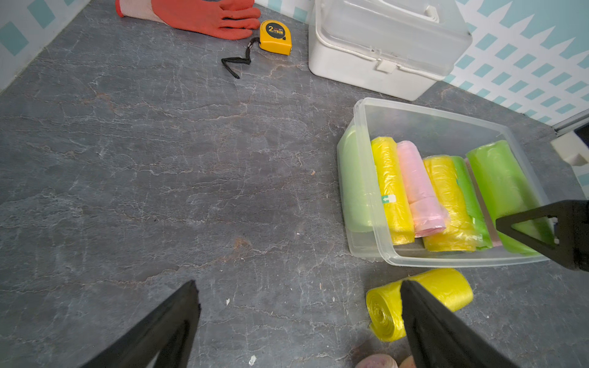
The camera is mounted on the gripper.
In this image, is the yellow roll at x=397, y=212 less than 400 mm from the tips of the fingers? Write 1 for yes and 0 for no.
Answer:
1
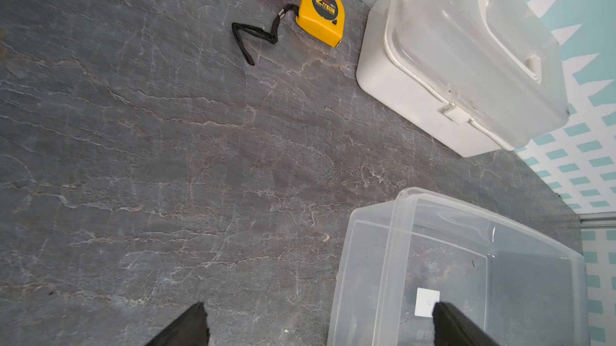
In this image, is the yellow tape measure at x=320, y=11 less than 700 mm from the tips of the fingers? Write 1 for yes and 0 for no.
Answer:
1
